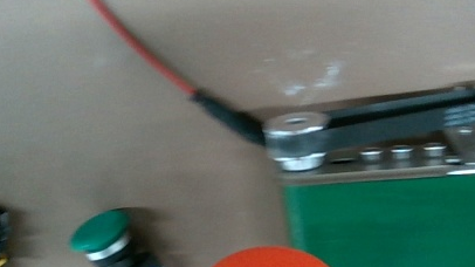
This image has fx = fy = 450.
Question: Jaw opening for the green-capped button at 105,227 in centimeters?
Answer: 4

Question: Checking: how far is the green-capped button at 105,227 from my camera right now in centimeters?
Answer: 29

